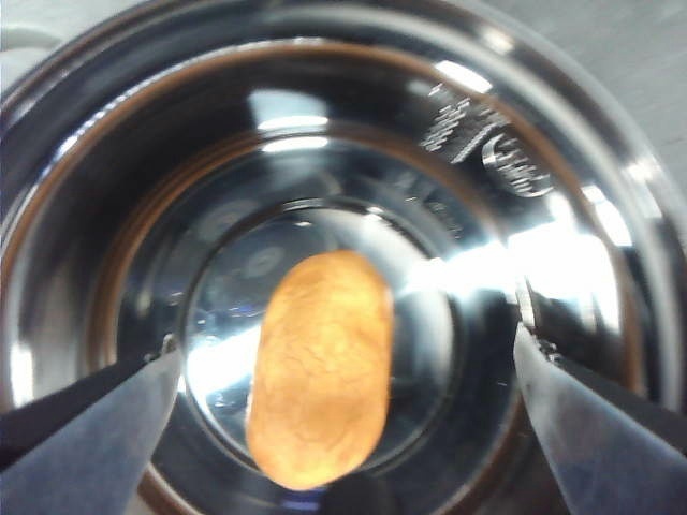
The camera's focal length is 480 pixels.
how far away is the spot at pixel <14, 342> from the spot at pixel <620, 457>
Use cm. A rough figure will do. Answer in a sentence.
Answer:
The spot at pixel <620, 457> and the spot at pixel <14, 342> are 17 cm apart.
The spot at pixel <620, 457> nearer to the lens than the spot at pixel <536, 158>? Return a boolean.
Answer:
True
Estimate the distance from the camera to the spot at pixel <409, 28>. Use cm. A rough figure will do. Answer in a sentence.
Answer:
The distance between the lens and the spot at pixel <409, 28> is 16 cm.
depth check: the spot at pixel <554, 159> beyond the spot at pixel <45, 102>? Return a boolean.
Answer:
True
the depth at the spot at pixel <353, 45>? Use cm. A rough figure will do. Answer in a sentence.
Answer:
The camera sees the spot at pixel <353, 45> at a depth of 17 cm.
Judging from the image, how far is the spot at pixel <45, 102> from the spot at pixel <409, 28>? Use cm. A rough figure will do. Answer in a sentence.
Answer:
The vector from the spot at pixel <45, 102> to the spot at pixel <409, 28> has a length of 11 cm.
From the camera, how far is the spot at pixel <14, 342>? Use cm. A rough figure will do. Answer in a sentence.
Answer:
The z-distance from the camera to the spot at pixel <14, 342> is 16 cm.
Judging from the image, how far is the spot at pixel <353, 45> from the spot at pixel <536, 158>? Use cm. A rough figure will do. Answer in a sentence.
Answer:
The segment joining the spot at pixel <353, 45> and the spot at pixel <536, 158> has a length of 8 cm.
